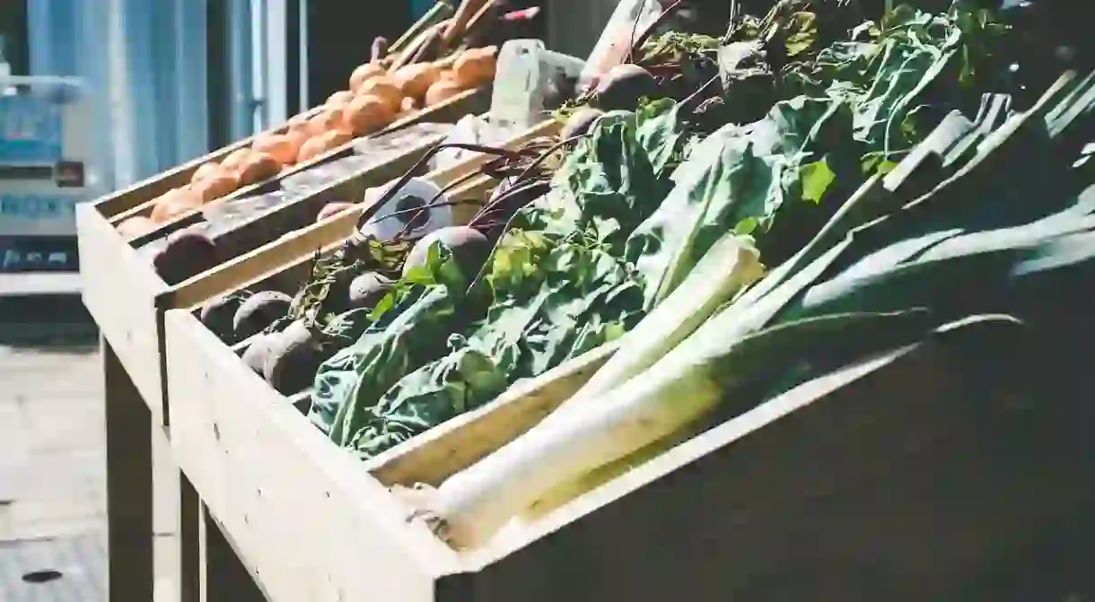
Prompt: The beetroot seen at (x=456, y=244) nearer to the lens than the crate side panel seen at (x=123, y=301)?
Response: Yes

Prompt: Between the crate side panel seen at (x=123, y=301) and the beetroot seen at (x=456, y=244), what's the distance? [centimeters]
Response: 66cm

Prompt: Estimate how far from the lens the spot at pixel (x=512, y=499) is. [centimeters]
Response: 131cm

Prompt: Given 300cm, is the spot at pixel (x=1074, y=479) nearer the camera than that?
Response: Yes

